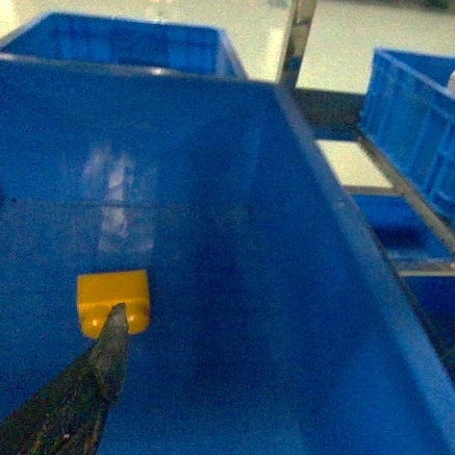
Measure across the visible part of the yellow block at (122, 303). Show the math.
Physical span ≈ 6.1 cm
Edge pixels: (78, 307), (149, 301)
Span in the image = √((149 - 78)² + (307 - 301)²) = 71 px
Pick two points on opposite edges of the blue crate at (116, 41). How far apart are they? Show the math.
Physical span ≈ 33.3 cm
Edge pixels: (15, 31), (234, 53)
Span in the image = √((234 - 15)² + (53 - 31)²) = 220 px
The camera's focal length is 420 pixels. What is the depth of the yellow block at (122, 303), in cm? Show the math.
Distance = focal length · physical span / span in the image = 420 · 6.1 / 71 = 36.1 cm
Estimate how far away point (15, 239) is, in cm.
46.7
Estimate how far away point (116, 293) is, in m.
0.381
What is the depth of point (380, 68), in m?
0.855
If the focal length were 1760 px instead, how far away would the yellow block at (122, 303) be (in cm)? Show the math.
Distance = focal length · physical span / span in the image = 1760 · 6.1 / 71 = 151.2 cm
